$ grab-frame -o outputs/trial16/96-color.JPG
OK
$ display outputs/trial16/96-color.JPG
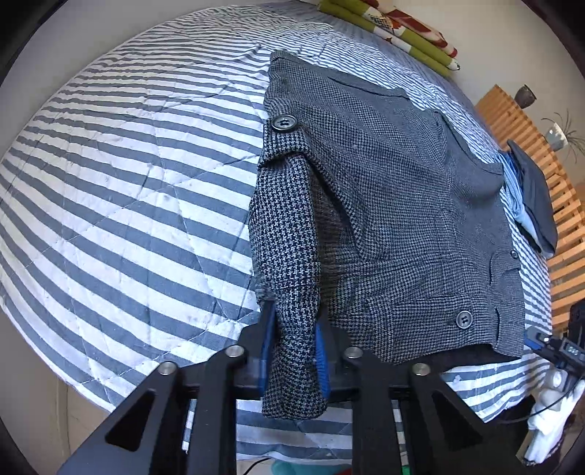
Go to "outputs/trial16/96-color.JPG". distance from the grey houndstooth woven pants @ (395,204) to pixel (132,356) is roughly 0.240 meters
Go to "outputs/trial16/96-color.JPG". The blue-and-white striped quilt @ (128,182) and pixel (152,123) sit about 0.082 meters from each other.
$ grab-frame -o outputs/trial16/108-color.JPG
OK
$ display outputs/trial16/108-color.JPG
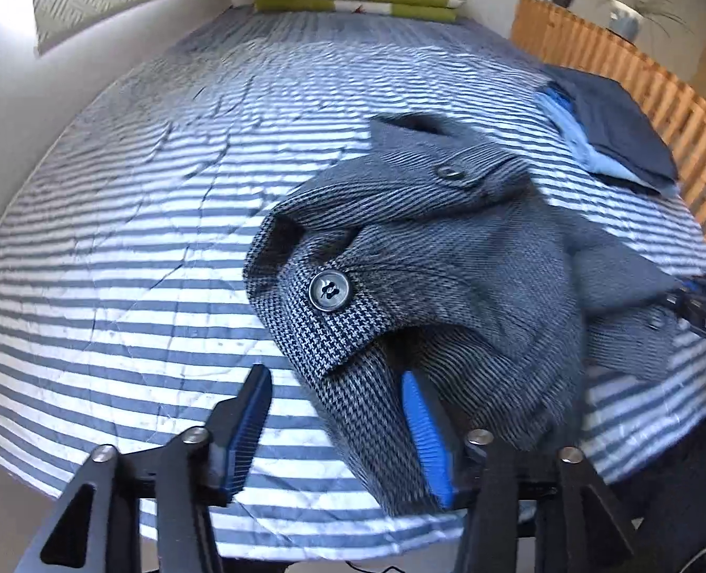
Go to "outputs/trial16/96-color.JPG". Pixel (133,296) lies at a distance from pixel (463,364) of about 0.286 meters.
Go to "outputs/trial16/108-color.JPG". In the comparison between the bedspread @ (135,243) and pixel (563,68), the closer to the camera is the bedspread @ (135,243).
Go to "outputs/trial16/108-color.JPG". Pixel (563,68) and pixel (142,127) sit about 0.842 meters from each other.
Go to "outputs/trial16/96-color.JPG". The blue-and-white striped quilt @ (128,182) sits 0.148 meters from the camera.
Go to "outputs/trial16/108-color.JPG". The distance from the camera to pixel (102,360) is 0.218 meters.
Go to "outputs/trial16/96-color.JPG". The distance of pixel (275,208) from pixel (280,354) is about 0.073 meters.
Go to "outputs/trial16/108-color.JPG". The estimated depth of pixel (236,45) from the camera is 0.690 meters.
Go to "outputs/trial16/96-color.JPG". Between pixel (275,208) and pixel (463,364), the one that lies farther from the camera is pixel (463,364).
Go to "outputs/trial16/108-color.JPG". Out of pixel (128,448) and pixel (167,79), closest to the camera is pixel (128,448).
